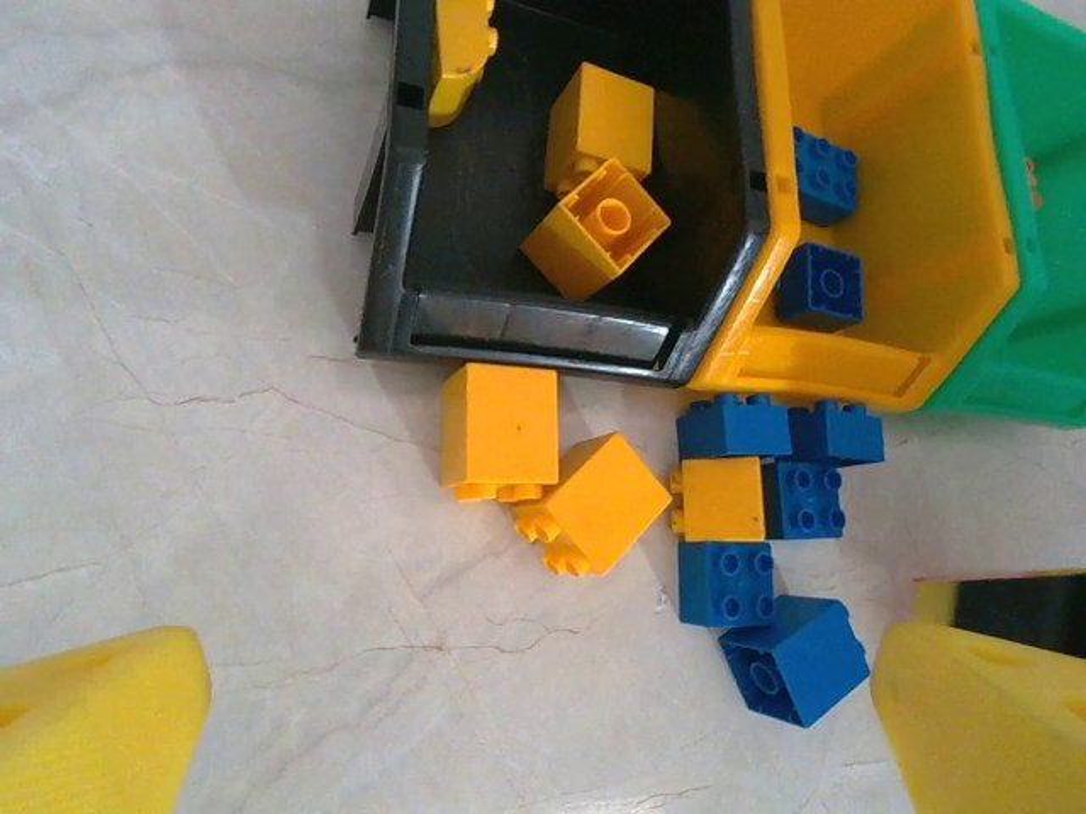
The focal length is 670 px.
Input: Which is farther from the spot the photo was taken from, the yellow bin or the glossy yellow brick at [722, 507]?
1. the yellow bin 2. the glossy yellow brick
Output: 1
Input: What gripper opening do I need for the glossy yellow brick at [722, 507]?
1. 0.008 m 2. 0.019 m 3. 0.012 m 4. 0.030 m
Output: 4
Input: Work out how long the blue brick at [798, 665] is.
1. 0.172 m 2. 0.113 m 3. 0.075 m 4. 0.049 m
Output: 4
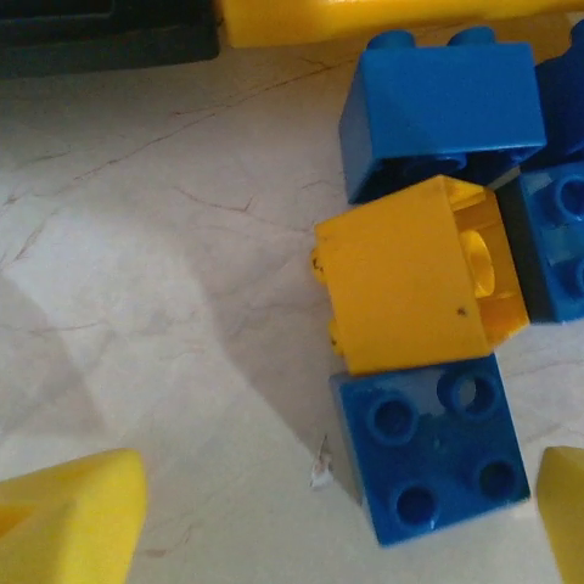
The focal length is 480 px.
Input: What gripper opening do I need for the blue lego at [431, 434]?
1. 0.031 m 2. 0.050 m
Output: 1
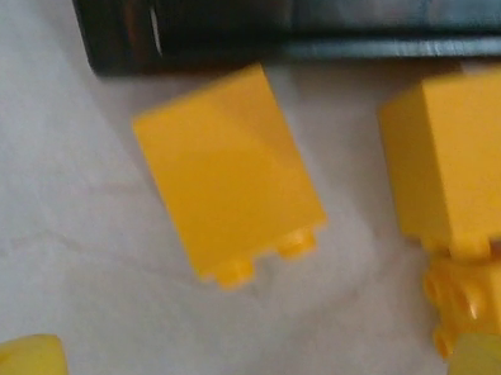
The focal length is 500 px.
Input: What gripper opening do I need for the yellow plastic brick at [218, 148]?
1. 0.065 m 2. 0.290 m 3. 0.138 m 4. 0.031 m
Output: 4
